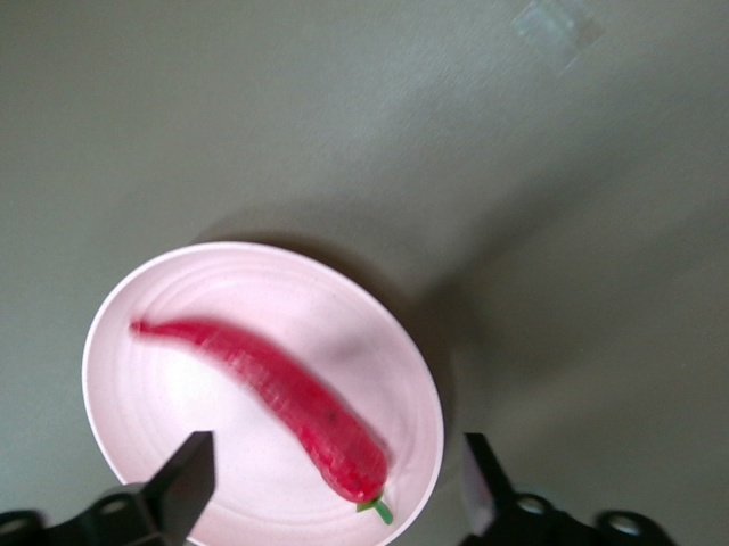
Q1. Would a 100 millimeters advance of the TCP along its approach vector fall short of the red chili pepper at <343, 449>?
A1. no

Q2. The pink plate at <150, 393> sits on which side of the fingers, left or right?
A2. Left, I think.

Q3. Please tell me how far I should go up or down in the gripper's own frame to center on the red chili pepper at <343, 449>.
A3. You'd move 3 centimeters down.

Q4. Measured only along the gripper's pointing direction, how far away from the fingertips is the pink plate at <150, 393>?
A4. Approx. 9 centimeters.

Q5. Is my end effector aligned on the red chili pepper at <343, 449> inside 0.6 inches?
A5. no

